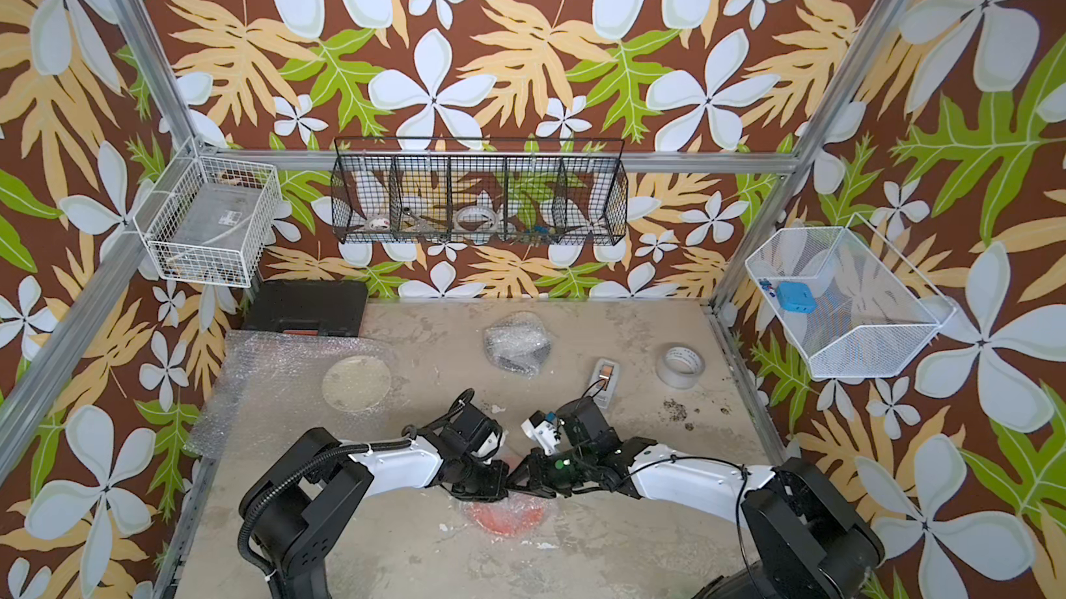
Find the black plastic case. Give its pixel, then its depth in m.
(320, 307), 1.210 m
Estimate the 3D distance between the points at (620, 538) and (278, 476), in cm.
63.1
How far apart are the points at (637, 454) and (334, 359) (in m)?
0.697
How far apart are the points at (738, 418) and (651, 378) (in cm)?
19.4
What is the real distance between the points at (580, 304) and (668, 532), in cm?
59.5
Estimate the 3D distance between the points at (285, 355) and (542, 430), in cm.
61.3
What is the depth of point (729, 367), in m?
1.129
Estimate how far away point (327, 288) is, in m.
1.208
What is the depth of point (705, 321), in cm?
121.7
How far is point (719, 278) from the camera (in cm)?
121.8
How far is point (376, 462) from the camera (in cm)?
54.2
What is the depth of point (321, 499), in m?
0.484
